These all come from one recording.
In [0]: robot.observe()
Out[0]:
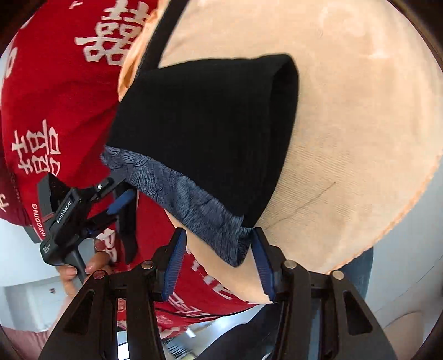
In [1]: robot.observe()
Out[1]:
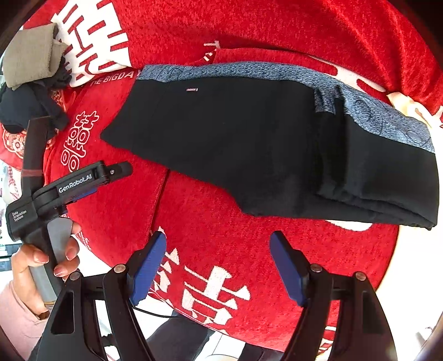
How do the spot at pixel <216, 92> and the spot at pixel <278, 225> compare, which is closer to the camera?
the spot at pixel <278, 225>
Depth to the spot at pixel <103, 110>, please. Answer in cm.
31.8 centimeters
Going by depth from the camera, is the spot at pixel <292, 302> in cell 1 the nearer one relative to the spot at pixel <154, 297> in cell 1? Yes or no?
yes
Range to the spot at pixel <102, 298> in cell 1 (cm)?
5.9 centimeters
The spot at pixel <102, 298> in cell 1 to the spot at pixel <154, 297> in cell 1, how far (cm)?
30.3 centimeters
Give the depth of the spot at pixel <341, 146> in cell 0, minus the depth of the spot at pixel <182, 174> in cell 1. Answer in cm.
-16.4 centimeters
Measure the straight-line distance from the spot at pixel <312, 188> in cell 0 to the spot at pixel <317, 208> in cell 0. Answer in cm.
1.4 centimeters
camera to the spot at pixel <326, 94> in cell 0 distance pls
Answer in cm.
8.1 centimeters
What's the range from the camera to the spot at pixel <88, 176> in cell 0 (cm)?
45.8 centimeters
